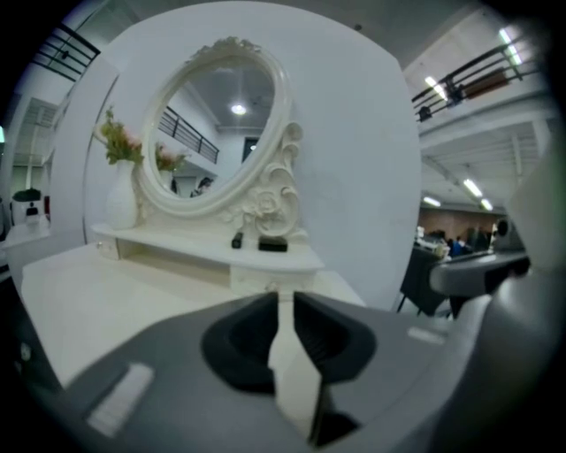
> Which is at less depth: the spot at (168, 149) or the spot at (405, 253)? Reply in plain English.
Between the spot at (168, 149) and the spot at (405, 253), the one closer to the camera is the spot at (168, 149).
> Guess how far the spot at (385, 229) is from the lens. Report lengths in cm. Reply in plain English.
The camera depth at the spot at (385, 229) is 43.7 centimetres.
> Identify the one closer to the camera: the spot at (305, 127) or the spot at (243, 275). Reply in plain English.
Of the spot at (243, 275) and the spot at (305, 127), the one nearer the lens is the spot at (243, 275).
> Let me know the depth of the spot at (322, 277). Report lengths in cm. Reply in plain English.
Measured from the camera, the spot at (322, 277) is 38.2 centimetres away.
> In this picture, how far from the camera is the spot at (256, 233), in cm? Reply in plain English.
The camera is separated from the spot at (256, 233) by 34.3 centimetres.
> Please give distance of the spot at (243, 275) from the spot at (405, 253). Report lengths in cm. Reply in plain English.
In the real scene, the spot at (243, 275) and the spot at (405, 253) are separated by 65.5 centimetres, point to point.
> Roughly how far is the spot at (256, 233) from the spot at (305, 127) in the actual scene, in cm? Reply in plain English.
Measured point to point, the spot at (256, 233) and the spot at (305, 127) are 36.6 centimetres apart.
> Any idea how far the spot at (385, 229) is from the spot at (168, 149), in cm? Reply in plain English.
The distance separating the spot at (385, 229) and the spot at (168, 149) is roughly 90.5 centimetres.
